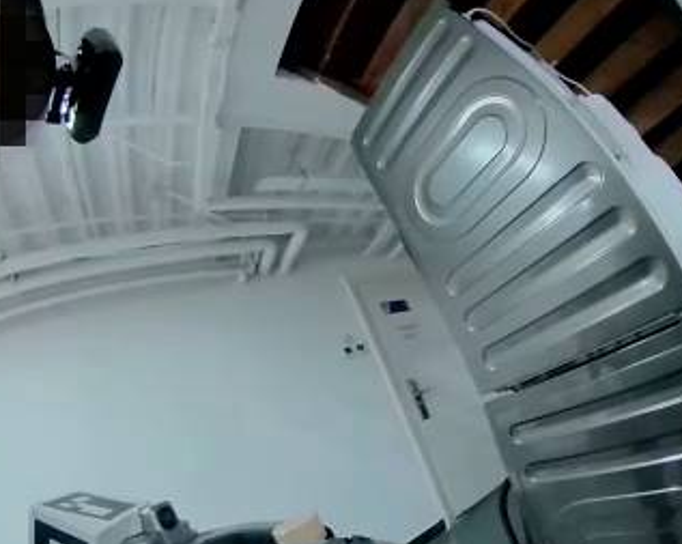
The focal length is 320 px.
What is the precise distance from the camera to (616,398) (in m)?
0.42

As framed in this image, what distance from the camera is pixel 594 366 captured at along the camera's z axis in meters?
0.46

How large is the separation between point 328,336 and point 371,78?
1.59 metres

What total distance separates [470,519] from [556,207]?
2.35 meters

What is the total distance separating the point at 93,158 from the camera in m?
1.51

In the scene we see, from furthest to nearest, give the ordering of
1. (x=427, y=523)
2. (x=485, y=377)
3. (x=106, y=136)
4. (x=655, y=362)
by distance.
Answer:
(x=427, y=523) → (x=106, y=136) → (x=485, y=377) → (x=655, y=362)

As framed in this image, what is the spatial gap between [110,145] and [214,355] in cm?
130.5

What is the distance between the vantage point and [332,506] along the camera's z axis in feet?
5.21

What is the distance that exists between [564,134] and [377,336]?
2.10 metres

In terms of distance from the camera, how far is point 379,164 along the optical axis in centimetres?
91.5

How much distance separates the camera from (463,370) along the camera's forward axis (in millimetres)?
2625

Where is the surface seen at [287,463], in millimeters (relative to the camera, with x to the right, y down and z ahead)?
(-332, 1102, 1656)

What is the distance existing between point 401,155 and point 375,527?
79.36 inches

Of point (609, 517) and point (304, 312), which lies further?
point (304, 312)

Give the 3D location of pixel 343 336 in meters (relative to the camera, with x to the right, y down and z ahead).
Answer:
(0.015, 0.465, 2.344)

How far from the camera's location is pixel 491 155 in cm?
63.6

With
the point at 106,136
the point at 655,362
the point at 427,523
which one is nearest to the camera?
the point at 655,362

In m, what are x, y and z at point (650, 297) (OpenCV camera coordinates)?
(0.474, 0.004, 0.392)

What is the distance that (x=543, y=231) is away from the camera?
1.815 feet

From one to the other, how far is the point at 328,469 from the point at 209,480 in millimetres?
718

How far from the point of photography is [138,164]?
168.9 cm

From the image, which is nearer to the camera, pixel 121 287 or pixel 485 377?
pixel 485 377

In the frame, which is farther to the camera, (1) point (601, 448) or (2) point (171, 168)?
(2) point (171, 168)
